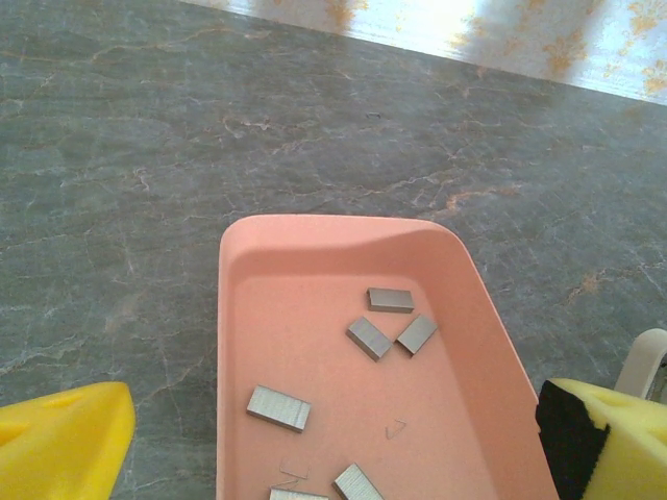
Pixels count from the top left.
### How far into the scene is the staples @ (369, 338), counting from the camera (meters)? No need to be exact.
Roughly 0.22 m.

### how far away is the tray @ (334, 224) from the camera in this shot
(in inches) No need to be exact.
The tray @ (334, 224) sits about 9 in away.

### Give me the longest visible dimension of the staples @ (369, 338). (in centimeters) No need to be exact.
I'd say 2 cm.

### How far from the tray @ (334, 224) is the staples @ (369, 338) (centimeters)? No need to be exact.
My estimate is 6 cm.

